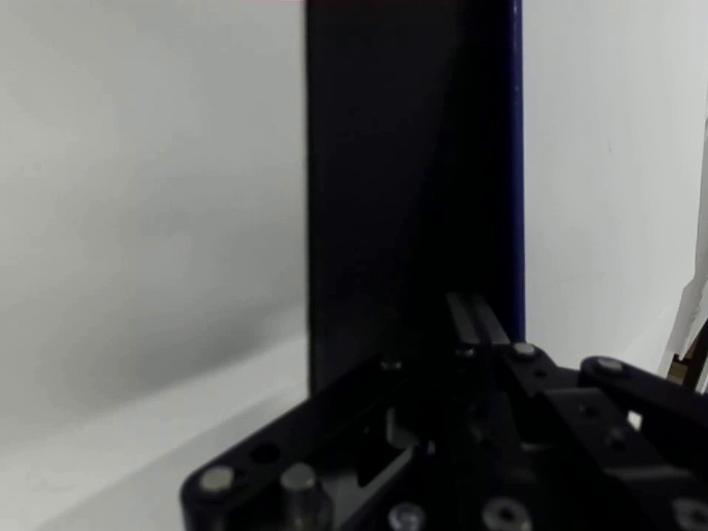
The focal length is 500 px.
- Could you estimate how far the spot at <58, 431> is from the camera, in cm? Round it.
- 9 cm.
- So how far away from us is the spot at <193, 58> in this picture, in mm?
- 89 mm.
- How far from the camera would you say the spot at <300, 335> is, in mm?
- 131 mm.
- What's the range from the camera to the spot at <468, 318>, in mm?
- 144 mm.
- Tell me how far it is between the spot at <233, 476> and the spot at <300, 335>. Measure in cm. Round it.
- 5 cm.
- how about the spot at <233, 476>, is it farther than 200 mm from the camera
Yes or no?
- No.
